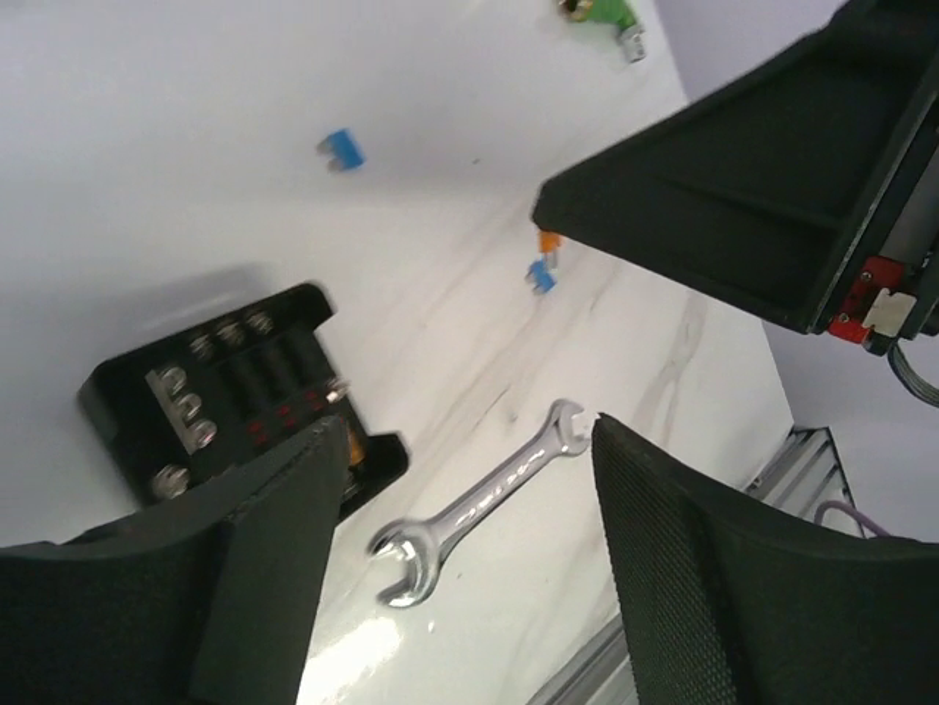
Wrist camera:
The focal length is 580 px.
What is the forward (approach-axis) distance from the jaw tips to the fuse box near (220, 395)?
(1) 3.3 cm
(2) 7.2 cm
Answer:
1
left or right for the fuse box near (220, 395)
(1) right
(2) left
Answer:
2
